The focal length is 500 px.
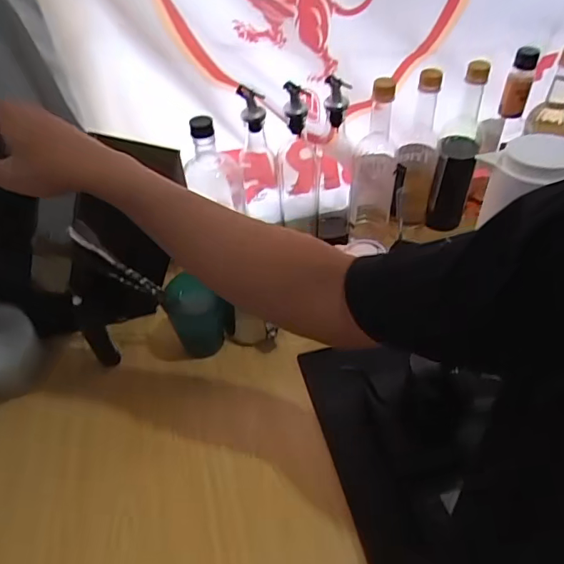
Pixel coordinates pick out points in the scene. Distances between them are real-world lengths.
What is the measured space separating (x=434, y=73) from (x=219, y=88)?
304 mm

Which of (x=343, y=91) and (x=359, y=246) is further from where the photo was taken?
(x=359, y=246)

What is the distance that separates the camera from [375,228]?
0.856 metres

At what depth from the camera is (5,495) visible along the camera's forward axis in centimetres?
57.8

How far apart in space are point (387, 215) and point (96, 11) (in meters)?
0.515

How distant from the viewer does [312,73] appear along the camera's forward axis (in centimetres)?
70.4

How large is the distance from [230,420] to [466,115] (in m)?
0.559

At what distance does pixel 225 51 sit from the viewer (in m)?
0.610

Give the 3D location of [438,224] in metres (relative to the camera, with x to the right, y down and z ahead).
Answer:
(0.272, -0.100, 0.860)

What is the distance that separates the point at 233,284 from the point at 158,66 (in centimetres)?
31.5

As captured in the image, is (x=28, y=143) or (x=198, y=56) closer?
(x=28, y=143)

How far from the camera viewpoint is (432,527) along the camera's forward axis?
1.706ft

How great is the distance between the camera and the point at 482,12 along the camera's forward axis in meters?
0.623

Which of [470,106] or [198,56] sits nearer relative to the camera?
[198,56]

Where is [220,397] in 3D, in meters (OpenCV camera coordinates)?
(-0.081, 0.152, 0.655)

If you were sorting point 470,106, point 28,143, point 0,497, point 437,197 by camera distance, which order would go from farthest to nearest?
point 437,197
point 470,106
point 0,497
point 28,143

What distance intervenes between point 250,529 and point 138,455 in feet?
0.539

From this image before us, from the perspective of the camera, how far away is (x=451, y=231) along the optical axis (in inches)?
34.40

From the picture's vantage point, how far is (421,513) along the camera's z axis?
0.534 m

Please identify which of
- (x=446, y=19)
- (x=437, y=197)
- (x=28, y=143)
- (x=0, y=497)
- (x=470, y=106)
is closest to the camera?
(x=28, y=143)

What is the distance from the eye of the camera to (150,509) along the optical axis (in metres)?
0.592

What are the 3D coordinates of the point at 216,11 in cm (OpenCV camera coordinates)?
(-8.7, -36.0, 66.1)

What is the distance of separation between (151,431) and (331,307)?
324 millimetres
